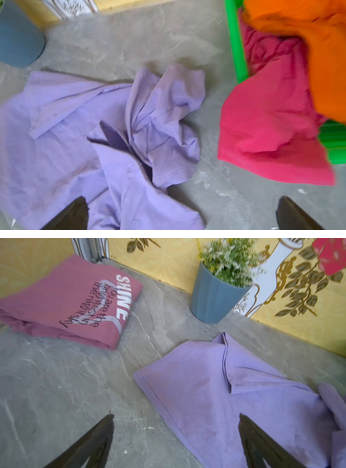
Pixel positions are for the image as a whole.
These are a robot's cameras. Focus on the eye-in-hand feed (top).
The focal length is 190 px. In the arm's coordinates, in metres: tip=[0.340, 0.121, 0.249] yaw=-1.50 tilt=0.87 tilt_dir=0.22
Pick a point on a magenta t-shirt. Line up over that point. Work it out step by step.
Magenta t-shirt: at (268, 133)
Spot straight below the gripper: (200, 190)
Error right in the picture ≈ 0.091 m
Error up in the picture ≈ 0.064 m
Picture right, in the arm's axes = (cos(yaw), sin(yaw)) = (cos(-1.50), sin(-1.50)) = (0.071, -0.997)
Picture up, in the arm's axes = (-sin(yaw), cos(yaw)) = (0.997, 0.071)
Move = error right × picture right + error up × picture up = 0.091 × (0.071, -0.997) + 0.064 × (0.997, 0.071) = (0.070, -0.086) m
New position = tip + move = (0.340, 0.121) + (0.070, -0.086) = (0.410, 0.035) m
Length of the move = √(0.070² + (-0.086)²) = 0.111 m
Already lined up (within 0.02 m)? 0.111 ≥ 0.02, so no
